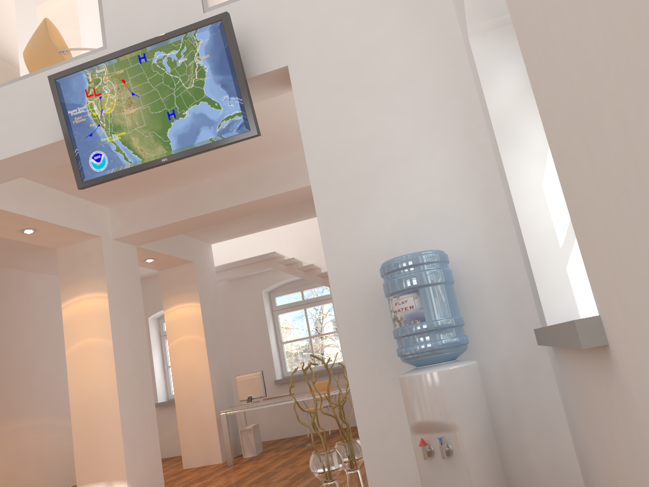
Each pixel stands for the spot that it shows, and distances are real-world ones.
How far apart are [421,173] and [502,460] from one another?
65.7 inches

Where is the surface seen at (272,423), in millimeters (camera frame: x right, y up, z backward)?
(-912, -3173, -9926)

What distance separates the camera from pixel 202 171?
6307 mm

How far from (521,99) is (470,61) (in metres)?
0.50

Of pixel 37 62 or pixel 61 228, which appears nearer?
pixel 37 62

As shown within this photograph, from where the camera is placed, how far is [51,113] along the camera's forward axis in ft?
13.9

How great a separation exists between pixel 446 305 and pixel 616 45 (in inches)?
80.5

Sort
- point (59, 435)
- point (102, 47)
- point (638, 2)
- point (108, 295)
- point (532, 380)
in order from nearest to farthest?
point (638, 2), point (532, 380), point (102, 47), point (108, 295), point (59, 435)

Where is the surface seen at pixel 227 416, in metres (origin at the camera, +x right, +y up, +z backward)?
(-1.47, -2.63, -8.57)

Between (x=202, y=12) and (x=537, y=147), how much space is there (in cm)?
253

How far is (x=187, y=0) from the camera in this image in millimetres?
4062

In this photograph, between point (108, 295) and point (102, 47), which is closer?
point (102, 47)

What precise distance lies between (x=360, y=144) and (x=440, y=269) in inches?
41.4

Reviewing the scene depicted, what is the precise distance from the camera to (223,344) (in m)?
9.01

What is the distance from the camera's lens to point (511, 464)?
2991 millimetres

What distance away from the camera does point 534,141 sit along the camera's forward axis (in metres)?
2.94

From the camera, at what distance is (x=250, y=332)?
10323mm

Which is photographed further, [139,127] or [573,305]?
[139,127]

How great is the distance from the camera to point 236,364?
10.3 m

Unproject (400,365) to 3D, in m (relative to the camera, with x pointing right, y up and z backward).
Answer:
(0.44, -0.70, -3.23)

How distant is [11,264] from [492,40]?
25.9ft

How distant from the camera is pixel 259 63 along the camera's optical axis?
3.82m

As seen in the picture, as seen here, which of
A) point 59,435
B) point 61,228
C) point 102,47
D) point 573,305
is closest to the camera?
point 573,305
